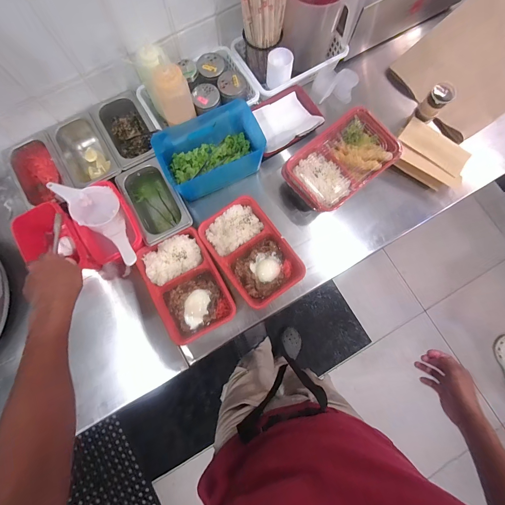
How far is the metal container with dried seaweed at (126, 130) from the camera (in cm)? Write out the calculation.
Edges: (108, 98), (144, 161)
Real span ≈ 16.7 cm
Span in pixels = √((144 - 108)² + (161 - 98)²) = 73 px
Focal length ≈ 270 px
Distance from the camera = focal length × real span / span in pixels = 270 × 16.7 / 73 = 61.8 cm
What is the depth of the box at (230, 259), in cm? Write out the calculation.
Edges: (220, 209), (283, 293)
Real span ≈ 22.3 cm
Span in pixels = √((283 - 220)² + (293 - 209)²) = 105 px
Distance from the camera = focal length × real span / span in pixels = 270 × 22.3 / 105 = 57.3 cm
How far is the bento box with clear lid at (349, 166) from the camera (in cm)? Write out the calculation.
Edges: (297, 195), (385, 126)
Real span ≈ 23.3 cm
Span in pixels = √((385 - 297)² + (195 - 126)²) = 112 px
Distance from the camera = focal length × real span / span in pixels = 270 × 23.3 / 112 = 56.2 cm
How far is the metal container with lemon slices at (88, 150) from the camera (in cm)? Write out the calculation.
Edges: (68, 120), (98, 180)
Real span ≈ 15.4 cm
Span in pixels = √((98 - 68)² + (180 - 120)²) = 67 px
Distance from the camera = focal length × real span / span in pixels = 270 × 15.4 / 67 = 62.1 cm
